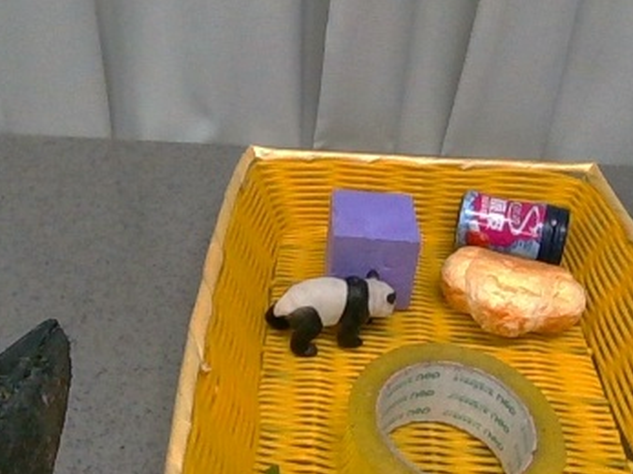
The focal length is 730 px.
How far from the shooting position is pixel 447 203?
0.593m

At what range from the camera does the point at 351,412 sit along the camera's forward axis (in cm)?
37.8

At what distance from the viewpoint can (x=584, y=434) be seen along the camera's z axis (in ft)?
1.456

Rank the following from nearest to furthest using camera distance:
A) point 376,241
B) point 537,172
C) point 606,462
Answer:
point 606,462
point 376,241
point 537,172

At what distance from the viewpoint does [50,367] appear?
3.50 inches

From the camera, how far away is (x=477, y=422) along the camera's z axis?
427 millimetres

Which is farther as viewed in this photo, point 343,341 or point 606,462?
point 343,341

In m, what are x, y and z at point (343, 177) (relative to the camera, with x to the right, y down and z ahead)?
(0.022, -0.048, 0.586)

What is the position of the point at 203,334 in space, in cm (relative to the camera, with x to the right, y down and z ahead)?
(-6.2, 5.3, 40.0)

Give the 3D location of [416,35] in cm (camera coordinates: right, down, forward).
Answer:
(9.0, -18.2, 65.3)

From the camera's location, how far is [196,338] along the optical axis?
1.296 ft

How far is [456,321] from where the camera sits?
1.700ft

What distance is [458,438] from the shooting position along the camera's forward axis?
1.432 ft

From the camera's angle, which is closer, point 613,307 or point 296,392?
point 296,392

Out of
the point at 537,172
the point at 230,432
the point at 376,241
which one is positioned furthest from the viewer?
the point at 537,172

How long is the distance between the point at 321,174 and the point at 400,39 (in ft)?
0.513

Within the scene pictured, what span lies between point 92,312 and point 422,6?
0.380 m

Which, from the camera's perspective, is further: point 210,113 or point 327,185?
point 210,113

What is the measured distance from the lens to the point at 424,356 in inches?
16.30

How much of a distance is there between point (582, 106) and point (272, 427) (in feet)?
1.469

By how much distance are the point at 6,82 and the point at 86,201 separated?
6.33 inches

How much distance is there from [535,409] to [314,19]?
406 mm

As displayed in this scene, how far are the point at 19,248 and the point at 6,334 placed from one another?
99 mm
